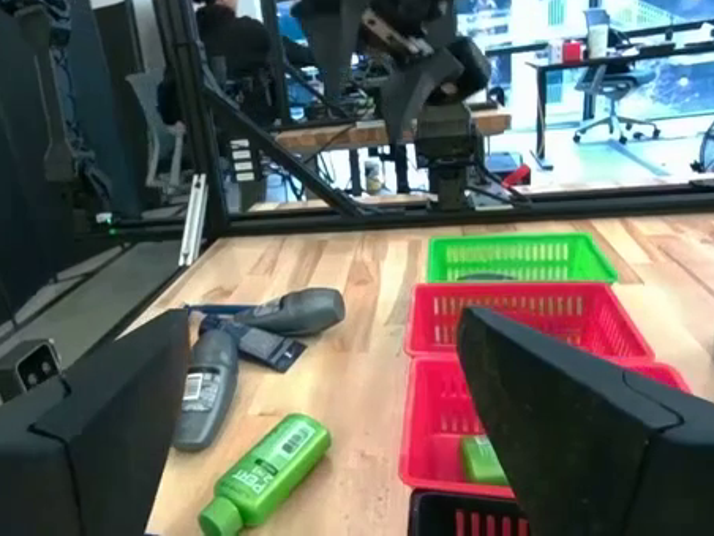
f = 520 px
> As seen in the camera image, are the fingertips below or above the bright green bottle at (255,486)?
Above
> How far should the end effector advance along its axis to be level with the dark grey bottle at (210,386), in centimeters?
23.9 cm
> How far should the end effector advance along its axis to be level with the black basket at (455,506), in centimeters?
8.7 cm
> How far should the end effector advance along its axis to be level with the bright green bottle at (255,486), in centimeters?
14.1 cm
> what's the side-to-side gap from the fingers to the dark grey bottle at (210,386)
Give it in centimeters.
Left by 6.9 cm
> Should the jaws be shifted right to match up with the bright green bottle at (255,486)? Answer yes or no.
No
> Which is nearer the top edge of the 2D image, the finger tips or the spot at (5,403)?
The finger tips
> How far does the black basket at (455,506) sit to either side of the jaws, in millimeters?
Right by 69 mm
